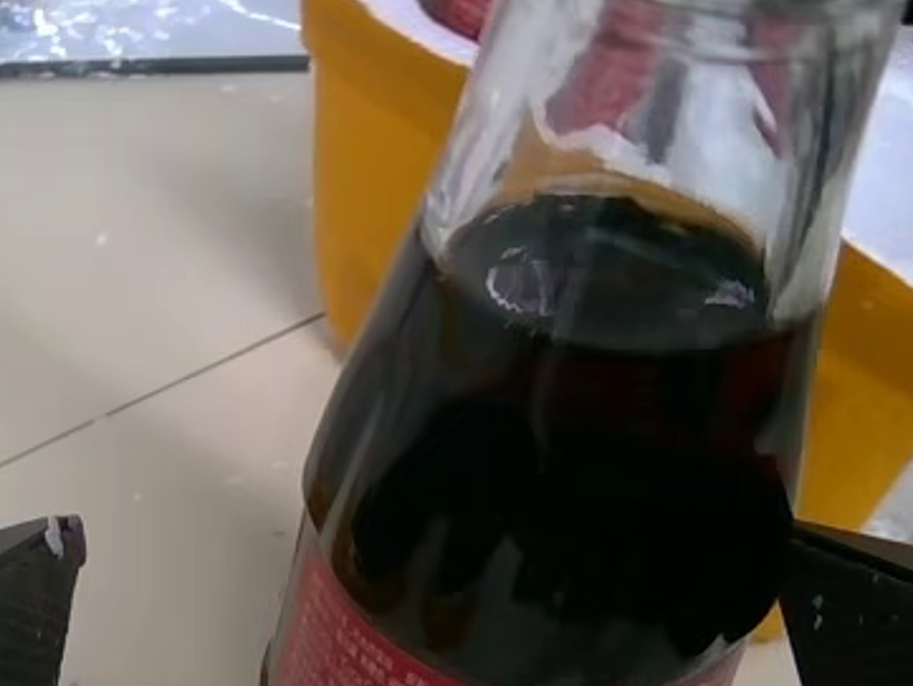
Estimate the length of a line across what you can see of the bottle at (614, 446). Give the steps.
Physical size ≈ 4.3 cm
Opposite edges: (343, 375), (793, 493)
Apparent size = √((793 - 343)² + (493 - 375)²) = 465 px
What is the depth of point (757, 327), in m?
0.078
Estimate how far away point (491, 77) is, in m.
0.081
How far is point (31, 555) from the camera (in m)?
0.091
